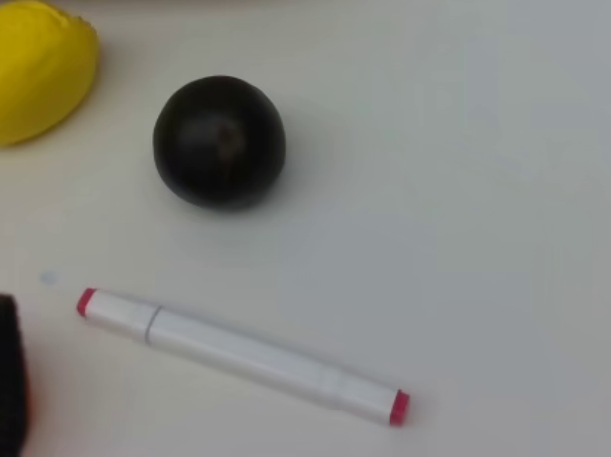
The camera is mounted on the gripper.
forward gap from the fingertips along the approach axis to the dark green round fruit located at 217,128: 271 mm
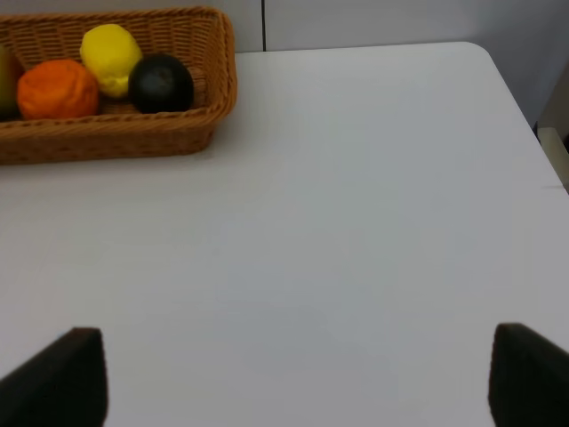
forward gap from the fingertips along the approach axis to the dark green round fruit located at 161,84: 423 mm
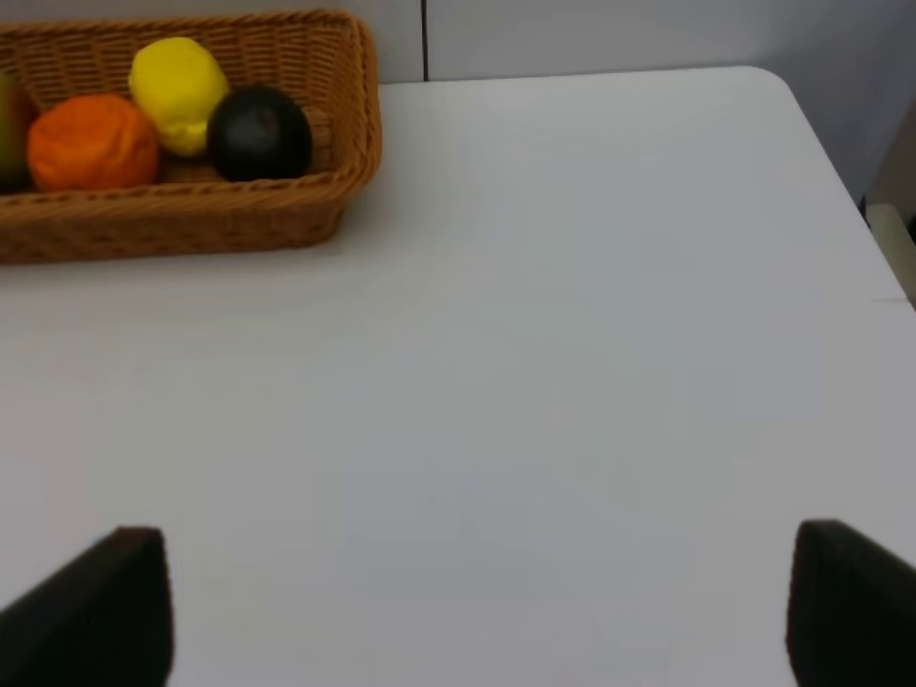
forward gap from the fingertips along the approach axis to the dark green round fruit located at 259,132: 423 mm
